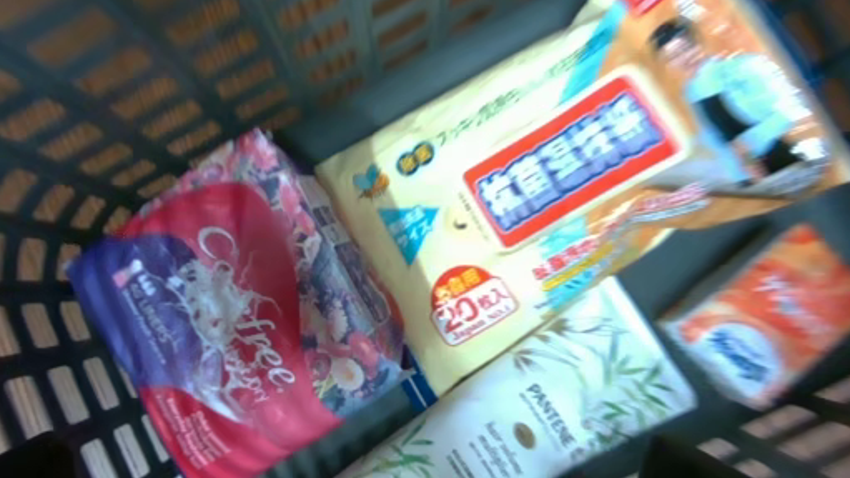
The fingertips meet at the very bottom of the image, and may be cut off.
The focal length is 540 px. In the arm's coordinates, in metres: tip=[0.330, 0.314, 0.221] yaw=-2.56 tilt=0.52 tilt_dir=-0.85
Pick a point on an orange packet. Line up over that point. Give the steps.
Orange packet: at (757, 328)
Spot straight below the gripper: (370, 371)
Offset right in the picture ≈ 0.175 m
Offset up in the picture ≈ 0.018 m
Picture right, in the arm's axes = (cos(yaw), sin(yaw)) = (cos(-2.56), sin(-2.56)) = (-0.836, -0.549)
Picture up, in the arm's axes = (-sin(yaw), cos(yaw)) = (0.549, -0.836)
Move = offset right × picture right + offset up × picture up = 0.175 × (-0.836, -0.549) + 0.018 × (0.549, -0.836) = (-0.136, -0.111) m
New position = tip + move = (0.330, 0.314) + (-0.136, -0.111) = (0.194, 0.203) m
Length of the move = √((-0.136)² + (-0.111)²) = 0.176 m
Lined up before the move (within 0.02 m)? 0.176 ≥ 0.02, so no
